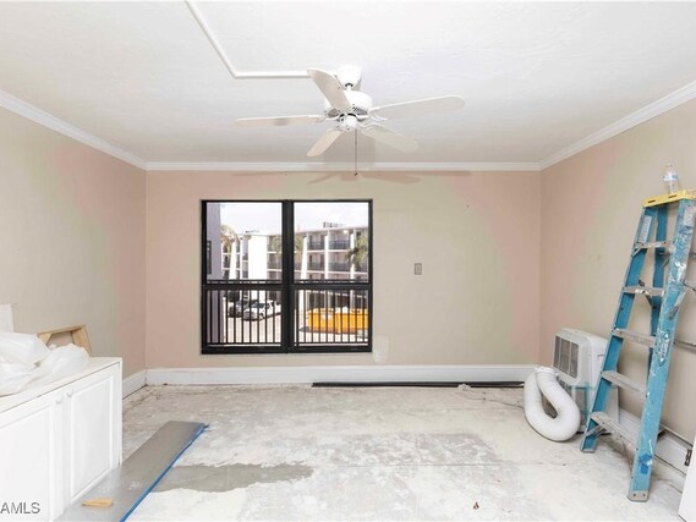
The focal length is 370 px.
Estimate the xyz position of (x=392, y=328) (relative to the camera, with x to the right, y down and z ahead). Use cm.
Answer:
(50, 76, 418)

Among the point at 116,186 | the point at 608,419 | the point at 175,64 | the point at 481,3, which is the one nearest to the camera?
the point at 481,3

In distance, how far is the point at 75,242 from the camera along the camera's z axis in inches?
122

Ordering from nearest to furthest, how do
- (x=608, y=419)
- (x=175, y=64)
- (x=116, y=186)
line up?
(x=175, y=64)
(x=608, y=419)
(x=116, y=186)

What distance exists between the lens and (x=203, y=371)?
13.5 ft

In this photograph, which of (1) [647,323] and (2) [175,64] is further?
(1) [647,323]

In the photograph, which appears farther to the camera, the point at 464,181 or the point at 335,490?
the point at 464,181

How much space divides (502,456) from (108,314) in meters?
3.61

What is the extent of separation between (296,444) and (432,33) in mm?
2766

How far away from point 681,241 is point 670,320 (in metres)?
0.48

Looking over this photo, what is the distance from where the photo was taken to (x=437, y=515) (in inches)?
79.4

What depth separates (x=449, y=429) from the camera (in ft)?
9.90

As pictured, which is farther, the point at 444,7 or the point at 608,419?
the point at 608,419

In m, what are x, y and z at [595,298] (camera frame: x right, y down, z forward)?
(2.16, 0.33, 3.23)

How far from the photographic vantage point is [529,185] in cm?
419

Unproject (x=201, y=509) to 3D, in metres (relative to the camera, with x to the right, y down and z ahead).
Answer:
(-0.82, 1.38, 2.05)

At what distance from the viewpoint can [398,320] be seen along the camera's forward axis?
4.18m

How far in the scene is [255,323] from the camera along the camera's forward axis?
423cm

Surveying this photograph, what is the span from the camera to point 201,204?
4.15m

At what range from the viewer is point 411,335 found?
419 cm

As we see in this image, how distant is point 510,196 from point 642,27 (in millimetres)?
2578

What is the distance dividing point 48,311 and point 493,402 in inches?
154

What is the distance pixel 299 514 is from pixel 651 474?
2.20 meters
